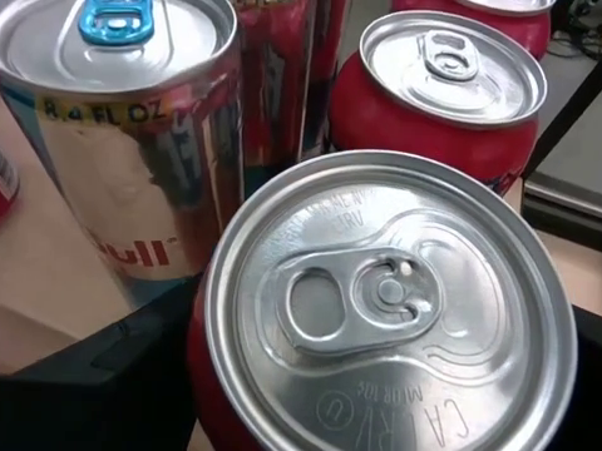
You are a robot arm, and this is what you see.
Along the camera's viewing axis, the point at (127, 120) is 3.1 inches out.
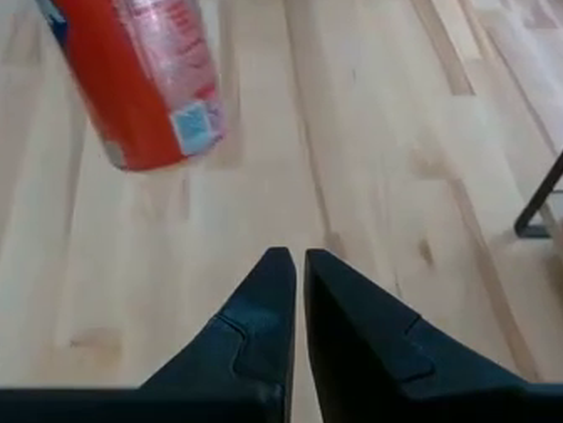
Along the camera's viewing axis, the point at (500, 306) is 15.3 inches out.
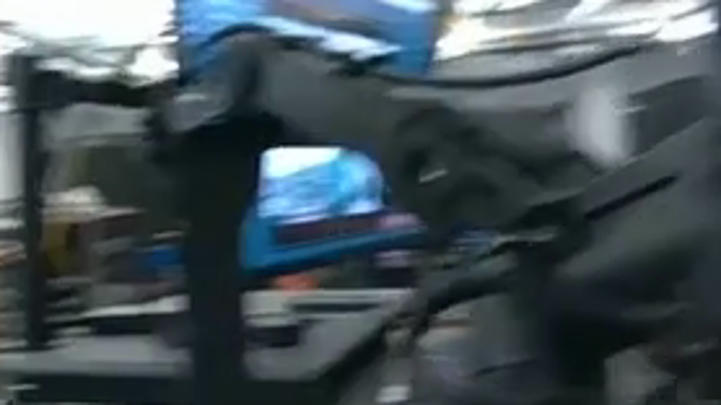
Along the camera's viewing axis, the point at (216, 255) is 21.9 inches out.
